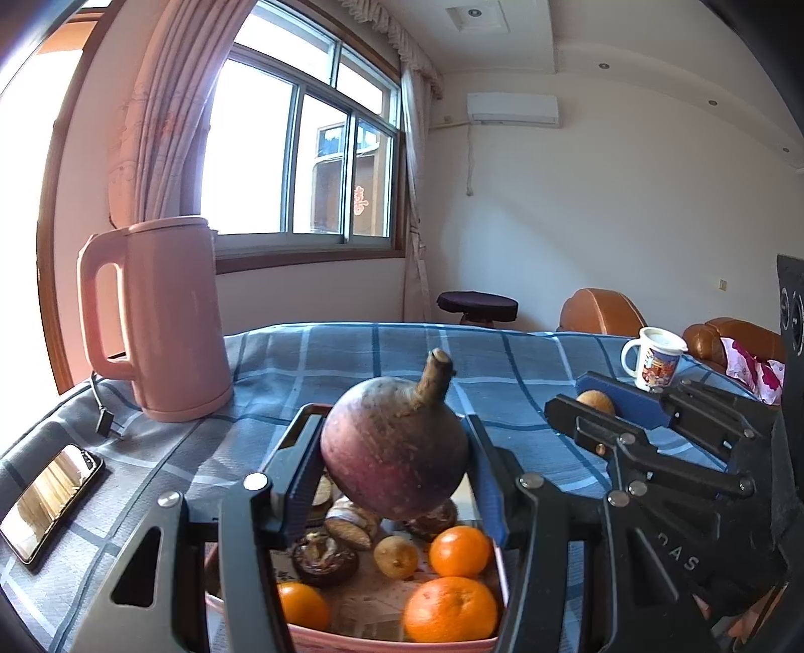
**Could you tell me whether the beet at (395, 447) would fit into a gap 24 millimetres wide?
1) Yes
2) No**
2

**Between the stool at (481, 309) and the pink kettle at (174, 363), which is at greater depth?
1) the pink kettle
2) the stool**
2

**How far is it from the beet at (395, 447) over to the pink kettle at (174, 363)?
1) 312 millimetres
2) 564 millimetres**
1

